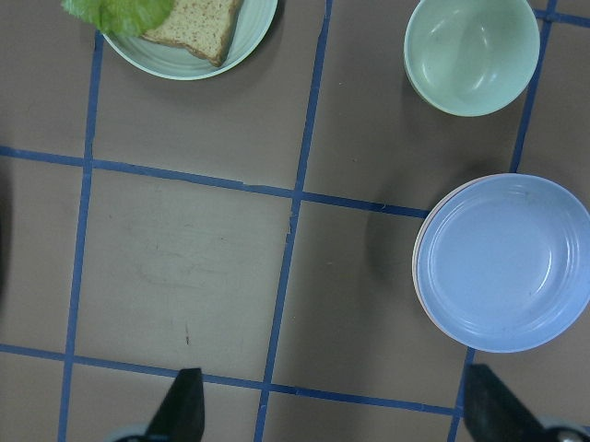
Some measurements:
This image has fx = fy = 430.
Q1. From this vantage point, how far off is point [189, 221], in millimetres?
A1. approximately 498 mm

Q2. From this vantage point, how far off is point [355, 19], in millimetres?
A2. approximately 470 mm

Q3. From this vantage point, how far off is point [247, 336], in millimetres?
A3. approximately 518 mm

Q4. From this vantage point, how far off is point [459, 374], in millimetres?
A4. approximately 528 mm

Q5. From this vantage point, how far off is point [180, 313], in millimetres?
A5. approximately 513 mm

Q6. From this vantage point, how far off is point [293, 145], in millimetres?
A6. approximately 487 mm

